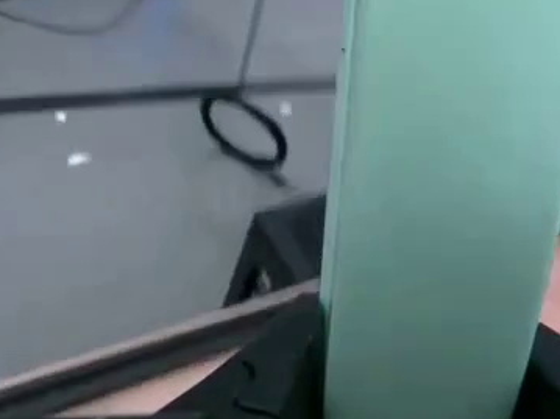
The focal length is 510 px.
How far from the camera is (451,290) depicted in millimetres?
64

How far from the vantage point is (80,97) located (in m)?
1.643

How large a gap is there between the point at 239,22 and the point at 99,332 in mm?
1378

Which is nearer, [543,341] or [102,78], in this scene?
[543,341]

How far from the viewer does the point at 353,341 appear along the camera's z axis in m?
0.069

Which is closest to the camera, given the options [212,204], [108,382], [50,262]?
[108,382]

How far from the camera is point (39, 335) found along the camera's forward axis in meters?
1.186

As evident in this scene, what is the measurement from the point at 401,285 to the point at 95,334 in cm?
125.9

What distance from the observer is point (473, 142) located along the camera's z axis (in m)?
0.059

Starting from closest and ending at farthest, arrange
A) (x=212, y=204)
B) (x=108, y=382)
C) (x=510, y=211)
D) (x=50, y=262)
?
(x=510, y=211) → (x=108, y=382) → (x=50, y=262) → (x=212, y=204)

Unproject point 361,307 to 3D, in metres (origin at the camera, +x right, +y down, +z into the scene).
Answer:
(0.011, 0.013, 0.067)

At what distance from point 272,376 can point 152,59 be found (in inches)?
74.00

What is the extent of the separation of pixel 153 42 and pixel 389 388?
196.2 cm

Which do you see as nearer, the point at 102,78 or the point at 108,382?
the point at 108,382

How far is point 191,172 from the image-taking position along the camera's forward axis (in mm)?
1568

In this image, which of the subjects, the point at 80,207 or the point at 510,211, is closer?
the point at 510,211

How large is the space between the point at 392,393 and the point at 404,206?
0.091ft

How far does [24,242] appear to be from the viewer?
1.314 m

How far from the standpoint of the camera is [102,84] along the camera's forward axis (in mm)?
1692

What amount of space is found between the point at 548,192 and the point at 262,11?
2285 millimetres

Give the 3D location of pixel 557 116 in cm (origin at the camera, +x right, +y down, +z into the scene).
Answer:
(3.3, -1.1, 5.6)

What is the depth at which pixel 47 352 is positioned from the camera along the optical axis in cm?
116.9

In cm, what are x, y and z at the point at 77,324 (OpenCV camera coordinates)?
(-46.0, 26.6, 121.9)
